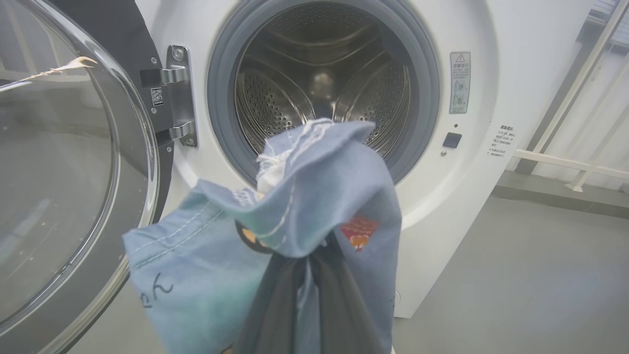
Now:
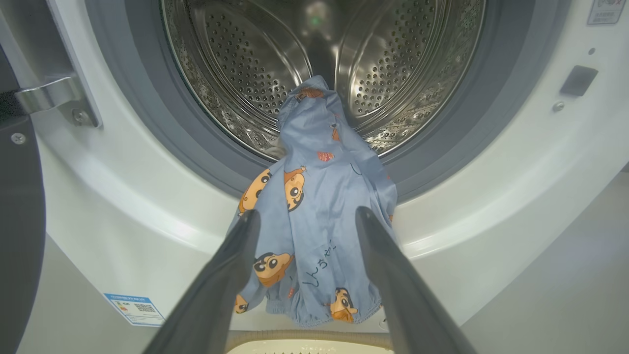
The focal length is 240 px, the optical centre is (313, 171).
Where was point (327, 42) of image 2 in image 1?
[327, 99]
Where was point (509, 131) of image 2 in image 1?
[418, 165]
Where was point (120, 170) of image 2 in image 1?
[199, 171]
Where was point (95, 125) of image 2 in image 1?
[195, 146]
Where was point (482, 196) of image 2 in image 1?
[410, 204]
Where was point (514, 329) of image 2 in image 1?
[463, 327]
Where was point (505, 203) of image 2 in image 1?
[423, 209]
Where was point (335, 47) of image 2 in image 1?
[333, 103]
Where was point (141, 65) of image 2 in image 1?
[227, 119]
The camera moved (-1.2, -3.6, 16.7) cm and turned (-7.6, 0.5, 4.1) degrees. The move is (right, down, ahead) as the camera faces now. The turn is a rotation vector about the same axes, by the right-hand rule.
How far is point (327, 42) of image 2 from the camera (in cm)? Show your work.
Match in image 1: (327, 99)
Lens distortion: small
With the camera's turn undone = (327, 99) rotated by (7.6, -0.5, -4.1) degrees = (319, 62)
Parallax in y = 62 - 42 = 20 px
Pixels from centre = 62 - 171 = -109 px
Depth = (focal length * move down - pixels from centre * move ahead) / parallax = (240 * (-3.6) - (-109) * 16.7) / 20 = (-864 - (-1820.3)) / 20 = 956.3 / 20 = 47.8 cm
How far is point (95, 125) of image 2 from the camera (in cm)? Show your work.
Match in image 1: (195, 146)
Lens distortion: too large to triangulate
Depth by eye ≈ 18.5 cm
